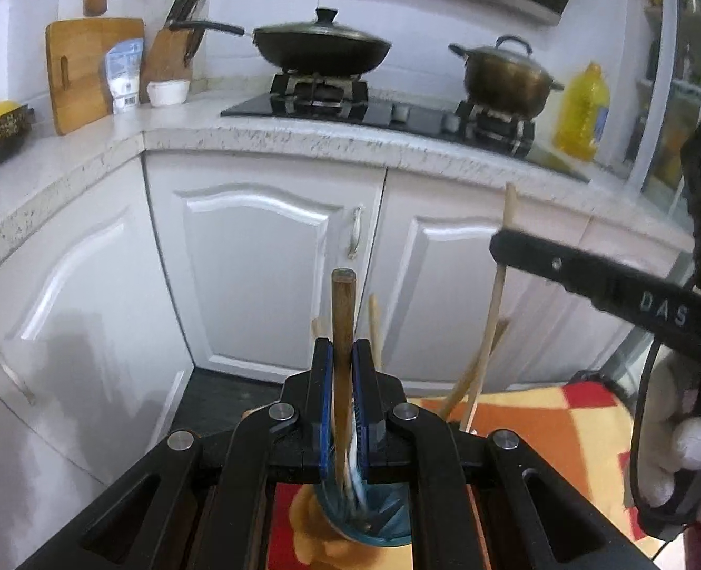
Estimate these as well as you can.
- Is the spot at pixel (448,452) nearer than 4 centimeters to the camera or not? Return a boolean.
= false
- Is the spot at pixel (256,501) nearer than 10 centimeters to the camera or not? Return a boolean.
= true
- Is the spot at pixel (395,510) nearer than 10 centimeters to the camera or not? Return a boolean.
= false
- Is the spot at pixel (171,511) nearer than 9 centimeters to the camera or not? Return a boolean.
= true
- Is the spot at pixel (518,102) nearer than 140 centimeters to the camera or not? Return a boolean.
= true
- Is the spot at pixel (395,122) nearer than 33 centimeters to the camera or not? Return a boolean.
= false
